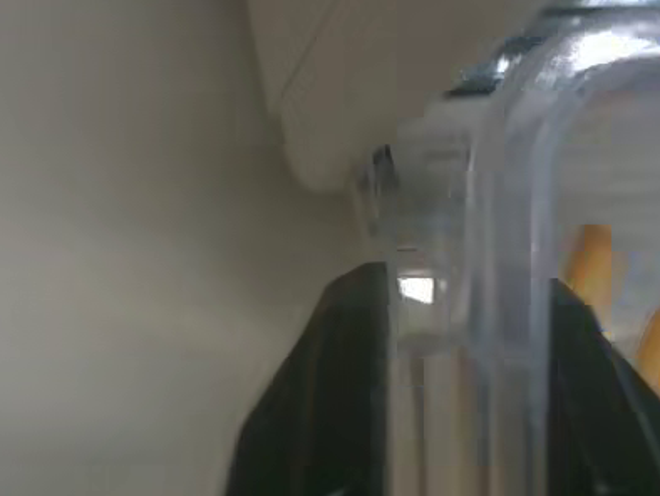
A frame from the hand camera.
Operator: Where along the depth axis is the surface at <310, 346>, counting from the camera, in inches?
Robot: From the viewpoint of this photo, the surface at <310, 346> is 3 in away.
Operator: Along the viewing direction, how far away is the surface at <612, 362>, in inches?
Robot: From the viewpoint of this photo, the surface at <612, 362> is 3 in away.
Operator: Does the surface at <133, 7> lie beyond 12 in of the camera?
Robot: No
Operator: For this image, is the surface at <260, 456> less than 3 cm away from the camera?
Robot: No
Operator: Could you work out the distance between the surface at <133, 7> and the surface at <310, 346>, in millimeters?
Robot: Measured point to point, the surface at <133, 7> and the surface at <310, 346> are 125 mm apart.
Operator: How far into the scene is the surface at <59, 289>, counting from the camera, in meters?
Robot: The range from the camera to the surface at <59, 289> is 0.16 m.
